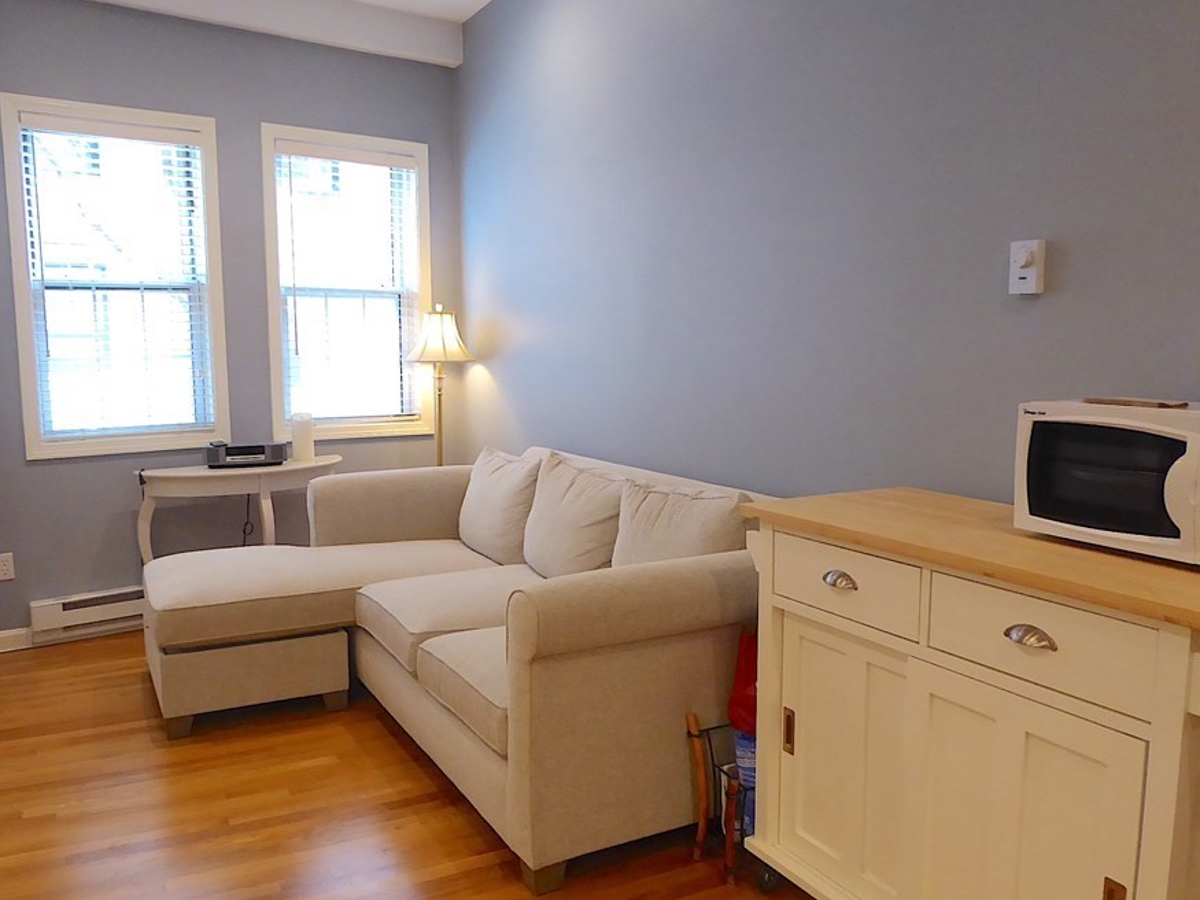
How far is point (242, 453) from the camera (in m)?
4.446
